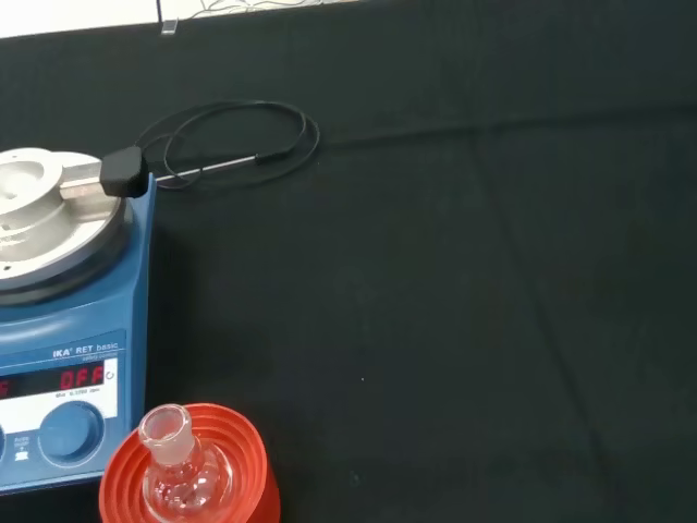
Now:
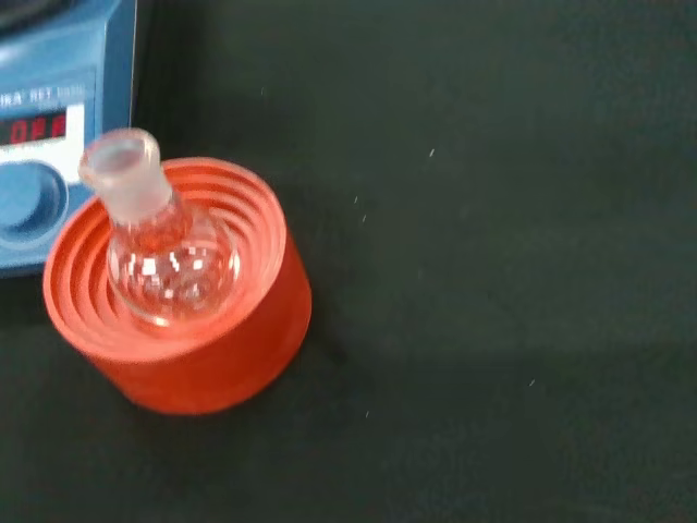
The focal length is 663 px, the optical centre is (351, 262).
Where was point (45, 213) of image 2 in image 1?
[88, 443]
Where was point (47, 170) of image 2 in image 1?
[89, 408]
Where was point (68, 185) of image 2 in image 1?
[105, 419]
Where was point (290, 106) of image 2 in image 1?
[259, 342]
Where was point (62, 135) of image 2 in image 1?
[100, 382]
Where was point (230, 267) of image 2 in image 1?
[227, 487]
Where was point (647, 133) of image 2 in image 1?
[505, 370]
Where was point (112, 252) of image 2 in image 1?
[146, 477]
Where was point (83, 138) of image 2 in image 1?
[116, 384]
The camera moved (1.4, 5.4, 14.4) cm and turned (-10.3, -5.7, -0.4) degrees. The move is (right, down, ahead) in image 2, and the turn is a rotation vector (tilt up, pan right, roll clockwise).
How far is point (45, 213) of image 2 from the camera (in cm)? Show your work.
Match in image 1: (88, 443)
Lens distortion: small
Without the rotation = (88, 443) rotated by (10.3, 5.7, 0.4) degrees = (168, 314)
Parallax in x = 168 − 45 = 123 px
Pixels from centre = 168 − 351 = -183 px
Depth = (focal length × move right − pixels from centre × move ahead) ÷ parallax = (663 × 1.4 − (-183) × 14.4) ÷ 123 = (928.2 − (-2635.2)) ÷ 123 = 3563.4 ÷ 123 = 29.0 cm
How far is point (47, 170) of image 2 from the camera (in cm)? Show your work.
Match in image 1: (89, 408)
Lens distortion: small
Without the rotation = (89, 408) rotated by (10.3, 5.7, 0.4) degrees = (167, 282)
Parallax in x = 167 − 47 = 120 px
Pixels from centre = 167 − 351 = -184 px
Depth = (focal length × move right − pixels from centre × move ahead) ÷ parallax = (663 × 1.4 − (-184) × 14.4) ÷ 120 = (928.2 − (-2649.6)) ÷ 120 = 3577.8 ÷ 120 = 29.8 cm
